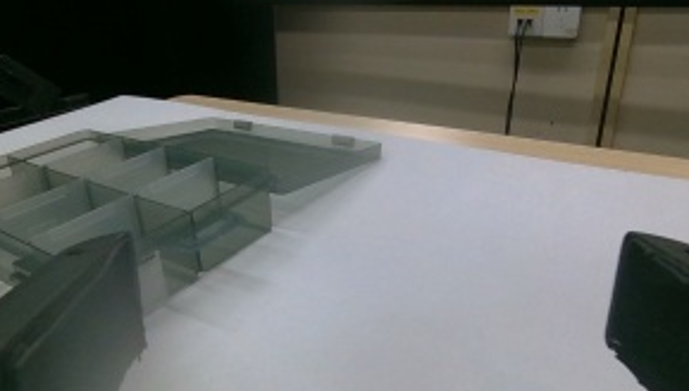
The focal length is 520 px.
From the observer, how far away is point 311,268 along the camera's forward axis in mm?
286

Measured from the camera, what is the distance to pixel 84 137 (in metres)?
0.391

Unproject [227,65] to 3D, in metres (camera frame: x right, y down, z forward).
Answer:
(-0.291, -0.322, 1.293)

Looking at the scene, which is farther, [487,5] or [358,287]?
[487,5]

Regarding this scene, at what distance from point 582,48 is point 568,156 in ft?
3.389

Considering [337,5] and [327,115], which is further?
[337,5]

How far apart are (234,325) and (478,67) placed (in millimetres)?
1387

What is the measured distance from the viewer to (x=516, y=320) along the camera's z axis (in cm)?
23.7

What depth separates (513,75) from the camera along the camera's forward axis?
1454 millimetres

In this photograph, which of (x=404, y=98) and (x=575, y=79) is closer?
(x=575, y=79)

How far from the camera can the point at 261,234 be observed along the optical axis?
31.9 cm

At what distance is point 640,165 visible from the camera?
43.9 centimetres

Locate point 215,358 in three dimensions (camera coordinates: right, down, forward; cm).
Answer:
(-5.7, 7.2, 22.3)

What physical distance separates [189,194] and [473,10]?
4.282ft

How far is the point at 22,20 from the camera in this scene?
85.8 cm

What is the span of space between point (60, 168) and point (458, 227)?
26.8 centimetres

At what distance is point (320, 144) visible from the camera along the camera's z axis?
18.24 inches
